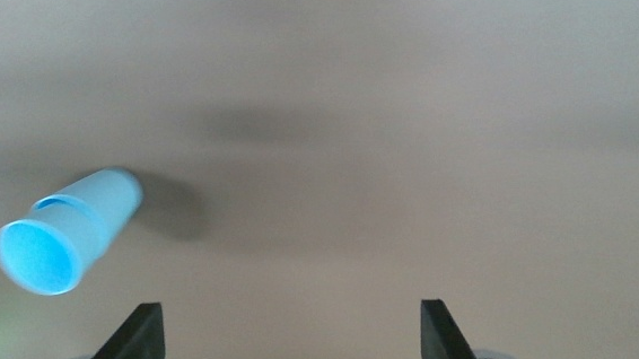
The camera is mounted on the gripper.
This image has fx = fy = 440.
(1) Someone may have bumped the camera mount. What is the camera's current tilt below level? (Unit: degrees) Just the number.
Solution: 62
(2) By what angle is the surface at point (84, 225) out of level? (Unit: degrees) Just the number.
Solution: 76
